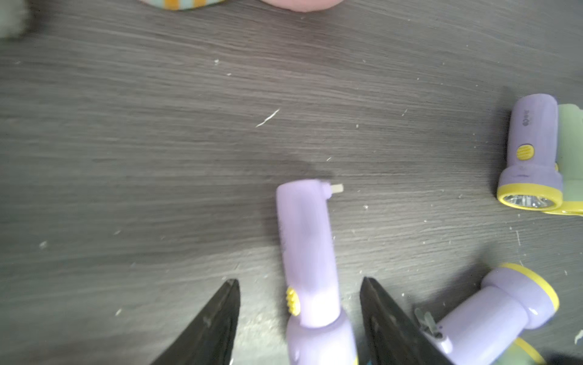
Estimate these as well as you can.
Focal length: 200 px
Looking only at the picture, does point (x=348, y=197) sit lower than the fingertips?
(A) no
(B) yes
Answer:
A
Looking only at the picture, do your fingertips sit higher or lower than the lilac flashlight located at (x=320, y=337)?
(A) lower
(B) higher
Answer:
B
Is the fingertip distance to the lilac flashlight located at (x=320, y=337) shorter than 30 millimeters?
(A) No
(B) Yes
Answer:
A
